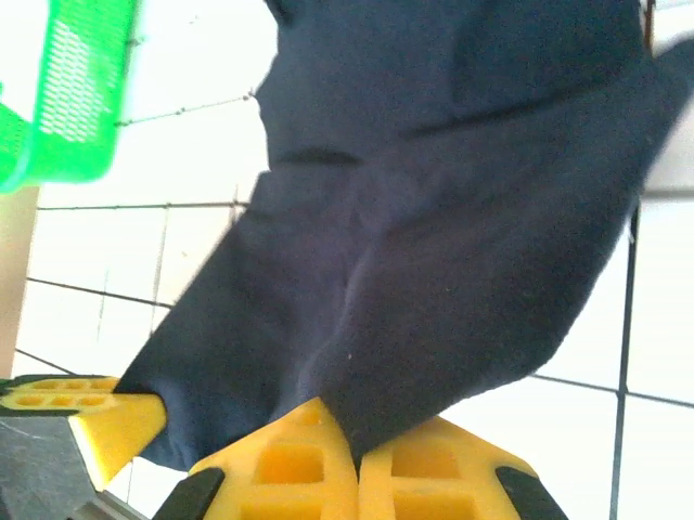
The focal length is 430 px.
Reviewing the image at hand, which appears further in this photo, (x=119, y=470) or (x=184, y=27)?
(x=184, y=27)

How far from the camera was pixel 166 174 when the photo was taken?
0.44 m

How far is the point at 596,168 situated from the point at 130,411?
25.0cm

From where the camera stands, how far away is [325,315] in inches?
11.86

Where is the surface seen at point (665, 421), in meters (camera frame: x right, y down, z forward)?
(0.151, 0.075, 0.201)

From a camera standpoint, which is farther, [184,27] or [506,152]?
[184,27]

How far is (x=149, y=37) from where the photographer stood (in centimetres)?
49.3

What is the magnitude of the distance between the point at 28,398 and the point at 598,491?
27.2 centimetres

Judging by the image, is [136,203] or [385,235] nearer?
[385,235]

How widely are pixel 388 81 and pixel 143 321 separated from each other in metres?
0.33

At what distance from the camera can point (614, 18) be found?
22.4 centimetres

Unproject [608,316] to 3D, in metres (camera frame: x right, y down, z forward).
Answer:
(0.135, 0.027, 0.218)

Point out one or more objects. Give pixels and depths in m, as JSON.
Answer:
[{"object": "green basket", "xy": [65, 98], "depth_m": 0.442}]

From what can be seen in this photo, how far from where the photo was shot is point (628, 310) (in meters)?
0.21

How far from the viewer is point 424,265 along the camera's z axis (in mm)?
248

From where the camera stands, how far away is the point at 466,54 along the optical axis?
26.2 centimetres

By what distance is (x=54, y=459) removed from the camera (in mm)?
171

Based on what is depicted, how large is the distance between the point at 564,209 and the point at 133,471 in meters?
0.44
